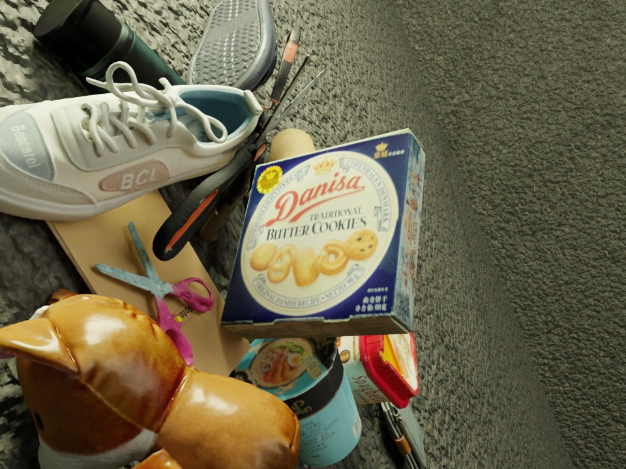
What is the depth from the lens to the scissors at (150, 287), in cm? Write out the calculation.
Opposite edges: (96, 264), (192, 365)
Actual size across the view ≈ 11.6 cm
Size in the image = sqrt((192 - 96)^2 + (365 - 264)^2) = 139 px
Focal length ≈ 600 px
Distance = focal length * actual size / size in the image = 600 * 11.6 / 139 = 50.1 cm
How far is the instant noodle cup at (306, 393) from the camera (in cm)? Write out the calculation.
Opposite edges: (233, 376), (346, 376)
Actual size across the view ≈ 11.4 cm
Size in the image = 346 - 233 = 113 px
Distance = focal length * actual size / size in the image = 600 * 11.4 / 113 = 60.5 cm
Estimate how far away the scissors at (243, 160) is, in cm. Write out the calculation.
Opposite edges: (323, 73), (153, 246)
Actual size across the view ≈ 21.4 cm
Size in the image = sqrt((323 - 153)^2 + (246 - 73)^2) = 243 px
Distance = focal length * actual size / size in the image = 600 * 21.4 / 243 = 52.8 cm
